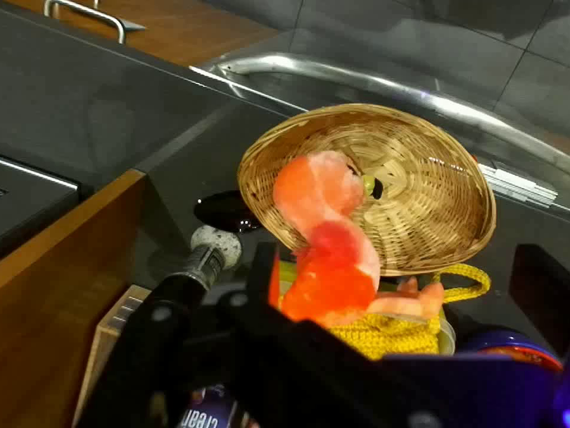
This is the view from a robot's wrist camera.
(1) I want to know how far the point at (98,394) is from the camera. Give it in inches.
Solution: It's 3.4 in away.
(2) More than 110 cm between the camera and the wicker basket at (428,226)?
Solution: No.
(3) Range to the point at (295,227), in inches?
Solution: 16.2 in or so.
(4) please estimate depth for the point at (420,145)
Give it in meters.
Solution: 0.387 m from the camera.
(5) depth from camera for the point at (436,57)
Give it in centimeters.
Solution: That's 75.1 cm.
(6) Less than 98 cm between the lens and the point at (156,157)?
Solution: Yes.
